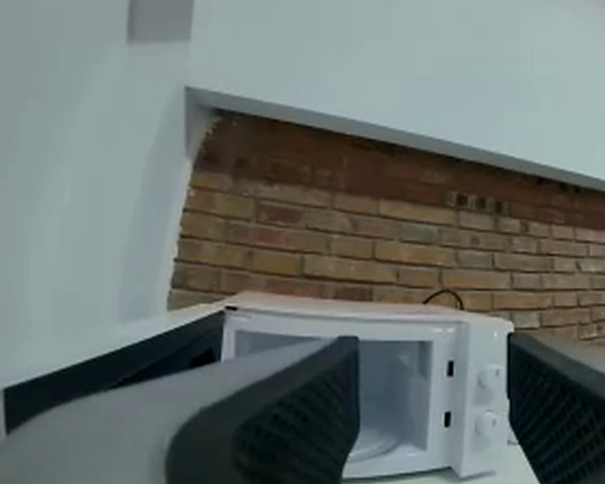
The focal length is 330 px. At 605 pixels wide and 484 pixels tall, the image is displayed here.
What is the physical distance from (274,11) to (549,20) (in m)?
0.991

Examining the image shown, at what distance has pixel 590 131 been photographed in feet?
2.432

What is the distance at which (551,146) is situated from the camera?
2.400 ft

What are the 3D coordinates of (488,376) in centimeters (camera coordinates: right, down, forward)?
(24.7, 20.5, 41.1)

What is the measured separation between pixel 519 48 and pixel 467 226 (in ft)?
2.017

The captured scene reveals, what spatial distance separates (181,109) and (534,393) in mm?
809

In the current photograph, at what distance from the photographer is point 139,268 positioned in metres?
0.678

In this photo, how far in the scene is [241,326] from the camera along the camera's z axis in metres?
0.460

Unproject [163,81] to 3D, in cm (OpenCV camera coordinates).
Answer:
(-30.7, -31.3, 66.0)

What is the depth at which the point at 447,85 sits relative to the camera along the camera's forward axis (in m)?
0.725

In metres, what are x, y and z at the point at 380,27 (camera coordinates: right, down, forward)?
(0.168, -0.556, 0.727)

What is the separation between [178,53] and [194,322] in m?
0.594

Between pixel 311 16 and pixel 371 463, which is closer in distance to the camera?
pixel 371 463

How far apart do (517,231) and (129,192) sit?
99.9 cm

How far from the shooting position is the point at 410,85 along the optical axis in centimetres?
72.2

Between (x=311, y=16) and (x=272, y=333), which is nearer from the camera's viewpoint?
(x=272, y=333)

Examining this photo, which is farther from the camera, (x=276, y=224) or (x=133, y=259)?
(x=276, y=224)

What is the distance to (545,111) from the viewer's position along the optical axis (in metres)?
0.735

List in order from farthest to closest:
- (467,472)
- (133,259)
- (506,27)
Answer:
(506,27) > (133,259) > (467,472)

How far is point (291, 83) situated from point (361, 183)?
12.26 inches

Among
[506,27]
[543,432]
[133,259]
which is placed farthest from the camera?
[506,27]

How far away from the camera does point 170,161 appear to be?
0.742 meters

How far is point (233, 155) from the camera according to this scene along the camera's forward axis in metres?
0.854
